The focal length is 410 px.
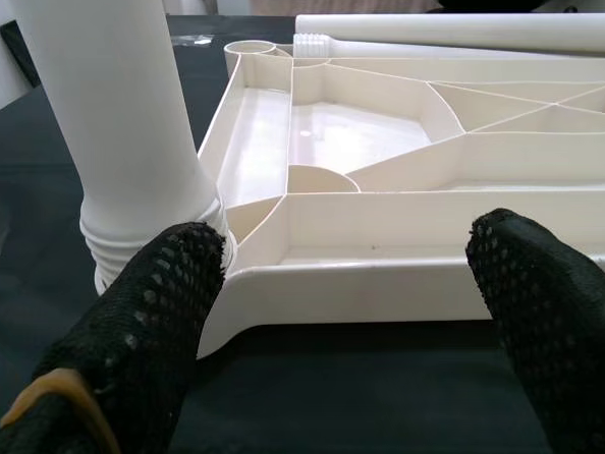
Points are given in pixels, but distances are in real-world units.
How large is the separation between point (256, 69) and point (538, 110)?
0.25m

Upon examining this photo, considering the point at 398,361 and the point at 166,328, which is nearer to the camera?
the point at 166,328

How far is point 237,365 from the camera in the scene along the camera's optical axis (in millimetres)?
176

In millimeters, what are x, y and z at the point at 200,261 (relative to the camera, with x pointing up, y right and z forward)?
(-7, -22, 89)

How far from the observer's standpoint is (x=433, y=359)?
0.17m

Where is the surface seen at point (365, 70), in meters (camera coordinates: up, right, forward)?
(0.139, 0.056, 0.360)

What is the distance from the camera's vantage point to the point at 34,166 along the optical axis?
0.33m

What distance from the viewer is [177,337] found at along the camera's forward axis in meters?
0.07

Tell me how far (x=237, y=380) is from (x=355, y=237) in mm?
86

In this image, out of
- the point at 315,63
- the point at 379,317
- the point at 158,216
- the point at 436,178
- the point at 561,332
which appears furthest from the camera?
the point at 315,63

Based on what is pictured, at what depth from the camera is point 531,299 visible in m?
0.07

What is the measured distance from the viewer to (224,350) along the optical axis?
182 mm

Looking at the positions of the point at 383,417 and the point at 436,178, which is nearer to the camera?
the point at 383,417

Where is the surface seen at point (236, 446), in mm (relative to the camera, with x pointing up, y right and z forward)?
(-80, -24, 151)

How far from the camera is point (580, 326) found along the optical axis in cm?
6.2

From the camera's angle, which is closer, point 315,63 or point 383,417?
point 383,417

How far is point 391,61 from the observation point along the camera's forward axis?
0.39 meters

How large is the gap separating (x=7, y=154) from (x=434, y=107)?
354mm

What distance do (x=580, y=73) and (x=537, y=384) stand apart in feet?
1.40

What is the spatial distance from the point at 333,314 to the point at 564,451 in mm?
113

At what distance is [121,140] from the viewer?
0.12 metres

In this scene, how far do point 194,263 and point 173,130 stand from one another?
60mm

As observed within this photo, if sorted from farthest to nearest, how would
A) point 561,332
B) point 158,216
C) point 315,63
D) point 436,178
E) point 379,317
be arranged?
1. point 315,63
2. point 436,178
3. point 379,317
4. point 158,216
5. point 561,332
